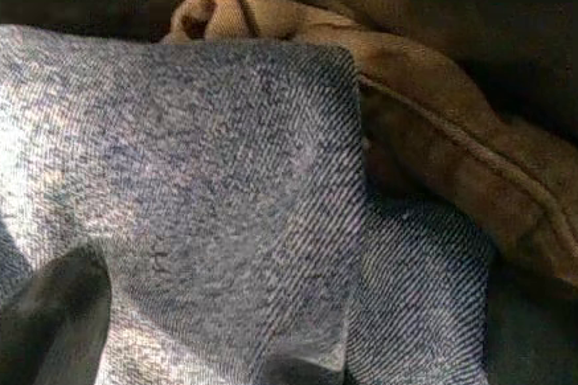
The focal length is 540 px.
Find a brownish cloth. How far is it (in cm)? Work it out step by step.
Position in the image: (558, 216)
Endpoints: (404, 192), (475, 86)
Apparent size = √((475 - 404)² + (192 - 86)²) = 128 px
Actual size ≈ 2.3 cm
Distance from the camera = focal length · actual size / apparent size = 540 · 2.3 / 128 = 9.7 cm
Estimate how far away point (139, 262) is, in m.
0.095
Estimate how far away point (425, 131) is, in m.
0.099
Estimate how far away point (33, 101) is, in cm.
9.0
